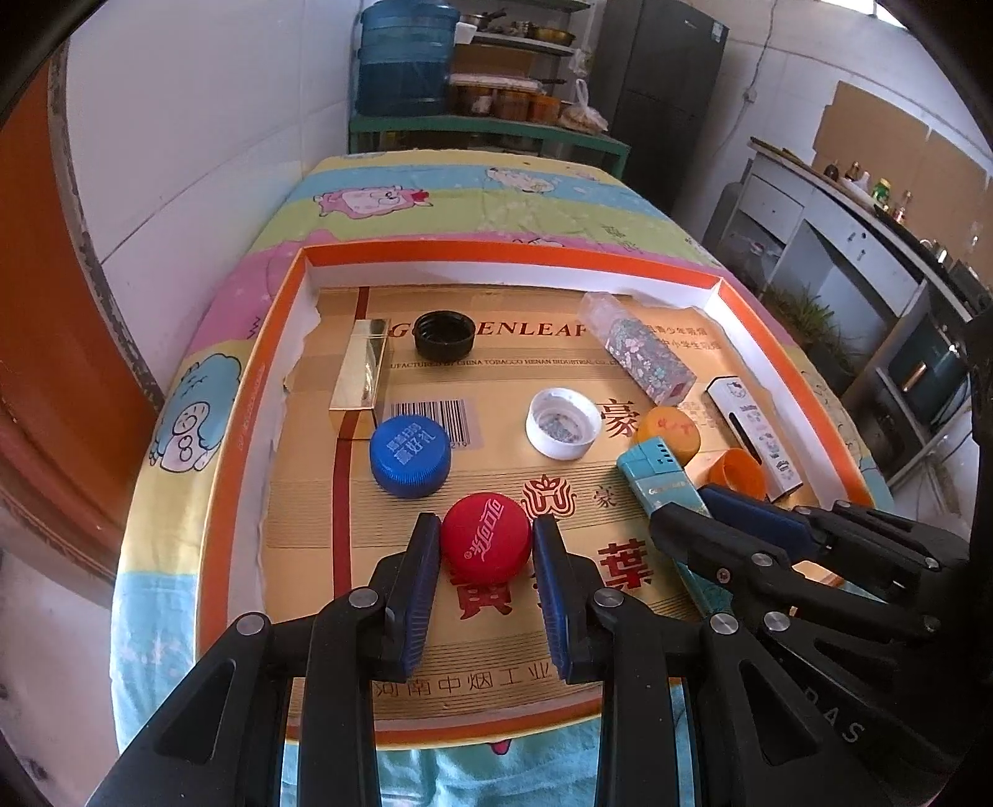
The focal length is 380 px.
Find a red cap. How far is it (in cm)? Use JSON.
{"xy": [484, 531], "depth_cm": 11.6}
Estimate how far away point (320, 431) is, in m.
0.14
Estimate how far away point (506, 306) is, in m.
0.22
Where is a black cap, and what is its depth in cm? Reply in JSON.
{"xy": [442, 334], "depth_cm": 18.6}
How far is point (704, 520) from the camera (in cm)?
11.2
